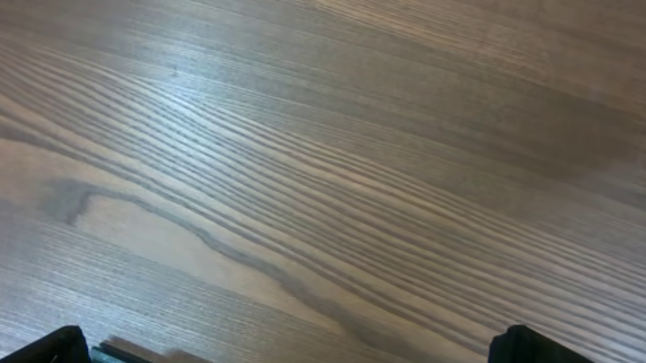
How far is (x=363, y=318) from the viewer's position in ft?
1.197

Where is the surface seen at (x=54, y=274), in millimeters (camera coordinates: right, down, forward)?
(-244, 84, 369)

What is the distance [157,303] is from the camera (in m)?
0.366

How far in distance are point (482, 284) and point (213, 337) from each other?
0.236 metres

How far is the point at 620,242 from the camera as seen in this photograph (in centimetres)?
37.5

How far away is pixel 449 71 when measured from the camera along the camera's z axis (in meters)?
0.397

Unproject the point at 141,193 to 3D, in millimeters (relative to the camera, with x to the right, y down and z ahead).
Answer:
(-166, 11, 380)

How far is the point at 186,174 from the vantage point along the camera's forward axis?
382 mm

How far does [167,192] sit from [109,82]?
0.399ft

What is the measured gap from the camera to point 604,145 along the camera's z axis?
0.387 metres

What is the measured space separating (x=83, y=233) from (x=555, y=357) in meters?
0.394

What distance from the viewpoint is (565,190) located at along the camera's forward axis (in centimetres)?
38.1

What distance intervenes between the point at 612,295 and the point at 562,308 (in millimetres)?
43

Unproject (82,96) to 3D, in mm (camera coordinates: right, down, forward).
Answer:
(-228, -81, 394)

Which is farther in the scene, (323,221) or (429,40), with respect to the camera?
(429,40)

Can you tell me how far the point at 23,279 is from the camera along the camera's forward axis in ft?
1.209

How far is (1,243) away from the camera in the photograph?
373mm

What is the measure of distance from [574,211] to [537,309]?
0.091 meters

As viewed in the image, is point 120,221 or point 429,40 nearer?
point 120,221

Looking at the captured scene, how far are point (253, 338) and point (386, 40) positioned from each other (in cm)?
29.3
